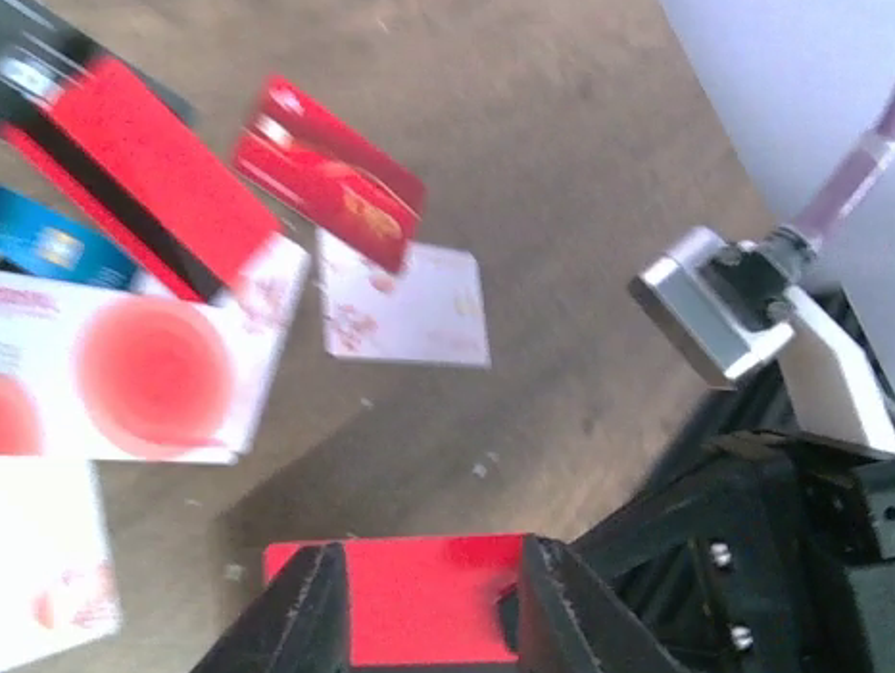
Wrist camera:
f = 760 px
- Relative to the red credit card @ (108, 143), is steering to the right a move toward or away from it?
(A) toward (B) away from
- B
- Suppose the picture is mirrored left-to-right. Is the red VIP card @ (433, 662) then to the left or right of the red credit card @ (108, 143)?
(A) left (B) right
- A
